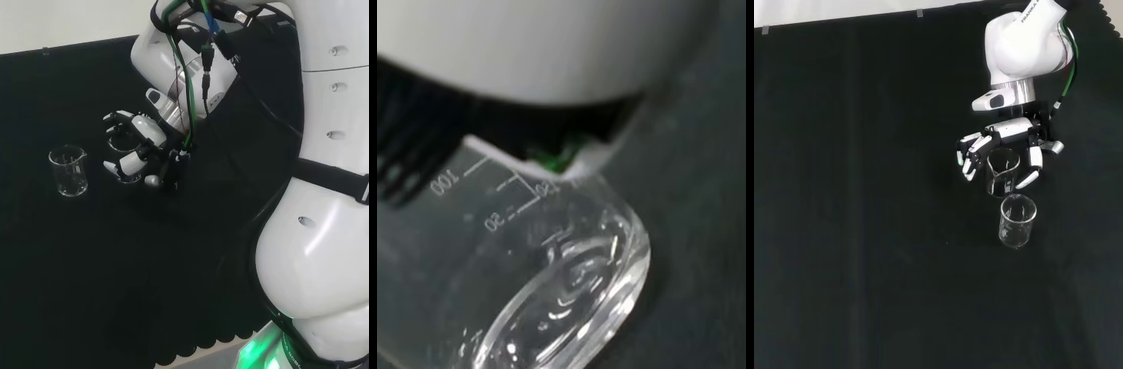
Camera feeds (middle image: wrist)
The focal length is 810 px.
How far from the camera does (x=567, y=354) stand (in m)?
0.174

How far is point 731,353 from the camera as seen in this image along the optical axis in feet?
0.449

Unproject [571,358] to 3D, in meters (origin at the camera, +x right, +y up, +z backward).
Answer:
(0.002, -0.037, -0.172)

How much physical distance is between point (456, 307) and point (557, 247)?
30mm

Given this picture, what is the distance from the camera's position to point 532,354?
0.185 m

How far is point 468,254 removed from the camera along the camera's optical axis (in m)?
0.214

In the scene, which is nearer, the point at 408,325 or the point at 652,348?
the point at 652,348

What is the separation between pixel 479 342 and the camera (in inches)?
8.11

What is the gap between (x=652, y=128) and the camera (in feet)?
0.818

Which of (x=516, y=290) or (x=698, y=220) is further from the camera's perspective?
(x=516, y=290)

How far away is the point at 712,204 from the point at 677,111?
0.222 ft

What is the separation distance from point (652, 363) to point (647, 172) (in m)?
0.084

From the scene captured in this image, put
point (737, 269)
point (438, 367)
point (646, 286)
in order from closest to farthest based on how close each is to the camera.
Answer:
point (737, 269) < point (646, 286) < point (438, 367)

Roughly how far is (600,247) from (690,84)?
0.262 feet

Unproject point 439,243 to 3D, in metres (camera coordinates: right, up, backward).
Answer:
(-0.031, -0.015, -0.213)

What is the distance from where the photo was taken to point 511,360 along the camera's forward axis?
189 mm

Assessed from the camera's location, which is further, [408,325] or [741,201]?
[408,325]

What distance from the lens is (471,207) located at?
0.703ft

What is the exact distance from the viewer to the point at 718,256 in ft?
0.540

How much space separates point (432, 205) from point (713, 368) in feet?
0.326

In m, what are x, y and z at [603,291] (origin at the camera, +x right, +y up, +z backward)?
(0.009, -0.024, -0.184)

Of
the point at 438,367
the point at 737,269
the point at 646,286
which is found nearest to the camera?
the point at 737,269
